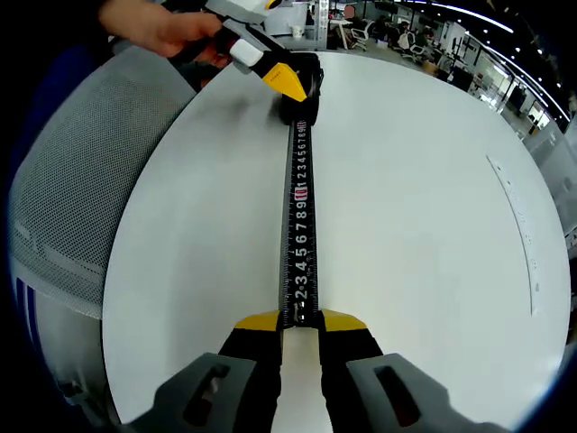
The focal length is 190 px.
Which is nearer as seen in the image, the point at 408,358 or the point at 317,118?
the point at 408,358

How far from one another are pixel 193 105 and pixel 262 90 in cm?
13.6

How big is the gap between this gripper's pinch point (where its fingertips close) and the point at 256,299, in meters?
0.035

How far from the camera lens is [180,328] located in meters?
0.121

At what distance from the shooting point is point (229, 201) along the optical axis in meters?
0.172

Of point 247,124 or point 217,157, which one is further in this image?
point 247,124

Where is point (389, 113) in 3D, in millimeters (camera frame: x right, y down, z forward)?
(146, -168, 238)

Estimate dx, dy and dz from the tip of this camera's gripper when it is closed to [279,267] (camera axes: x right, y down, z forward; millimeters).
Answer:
(-17, -26, 18)

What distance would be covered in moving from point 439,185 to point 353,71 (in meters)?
0.332

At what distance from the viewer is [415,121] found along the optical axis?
232 mm

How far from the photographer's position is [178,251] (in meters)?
0.151

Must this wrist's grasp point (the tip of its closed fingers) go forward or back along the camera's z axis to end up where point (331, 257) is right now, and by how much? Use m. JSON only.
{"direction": "forward", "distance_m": 0.021}

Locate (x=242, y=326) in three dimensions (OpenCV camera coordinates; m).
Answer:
(-0.027, 0.052, 0.083)

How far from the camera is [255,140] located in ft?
0.684

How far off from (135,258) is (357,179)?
24.5cm

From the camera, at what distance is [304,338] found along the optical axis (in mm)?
117

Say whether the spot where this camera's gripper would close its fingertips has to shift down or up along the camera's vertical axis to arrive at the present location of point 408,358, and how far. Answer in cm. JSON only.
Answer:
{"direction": "down", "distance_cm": 4.9}

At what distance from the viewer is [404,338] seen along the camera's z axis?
0.113 metres

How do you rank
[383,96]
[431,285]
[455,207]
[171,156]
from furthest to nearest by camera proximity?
[383,96]
[171,156]
[455,207]
[431,285]

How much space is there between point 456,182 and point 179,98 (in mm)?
494

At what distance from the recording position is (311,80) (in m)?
0.168

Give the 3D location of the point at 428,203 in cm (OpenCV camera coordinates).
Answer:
(13.9, -1.9, 16.6)

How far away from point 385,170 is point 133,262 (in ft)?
0.942

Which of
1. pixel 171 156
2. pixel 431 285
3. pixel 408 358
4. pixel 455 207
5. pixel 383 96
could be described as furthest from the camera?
pixel 383 96

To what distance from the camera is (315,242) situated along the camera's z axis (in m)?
0.131

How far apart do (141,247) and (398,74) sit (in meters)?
0.637

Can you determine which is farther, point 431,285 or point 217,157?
point 217,157
